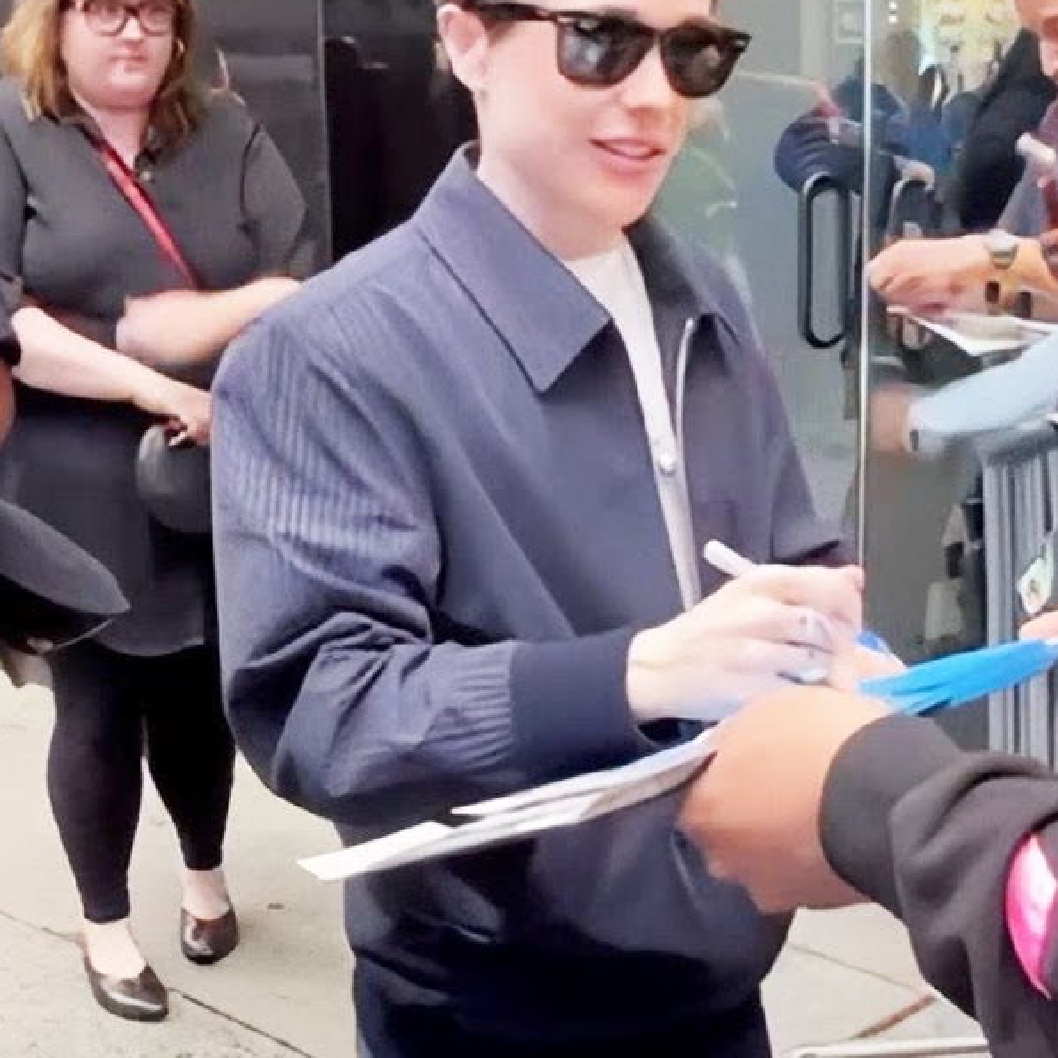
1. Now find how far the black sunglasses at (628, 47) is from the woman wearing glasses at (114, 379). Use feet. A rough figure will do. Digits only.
5
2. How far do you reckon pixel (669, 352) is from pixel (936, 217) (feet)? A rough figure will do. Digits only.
6
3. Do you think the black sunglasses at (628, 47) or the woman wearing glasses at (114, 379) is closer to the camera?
black sunglasses
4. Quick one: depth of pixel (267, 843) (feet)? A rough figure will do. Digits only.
15
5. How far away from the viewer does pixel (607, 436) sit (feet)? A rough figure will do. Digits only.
7
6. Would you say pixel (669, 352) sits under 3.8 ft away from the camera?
no
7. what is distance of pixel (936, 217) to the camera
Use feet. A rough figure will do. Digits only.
14
